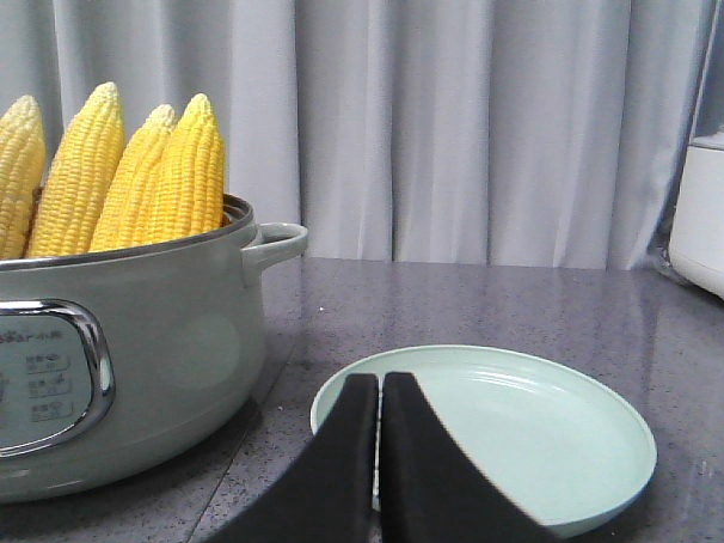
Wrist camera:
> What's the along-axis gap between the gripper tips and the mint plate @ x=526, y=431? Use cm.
Around 20.8 centimeters.
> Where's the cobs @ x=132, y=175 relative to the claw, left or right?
Left.
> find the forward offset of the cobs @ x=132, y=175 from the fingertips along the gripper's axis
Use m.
Around 0.321 meters.
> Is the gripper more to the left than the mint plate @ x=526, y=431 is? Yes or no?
Yes.
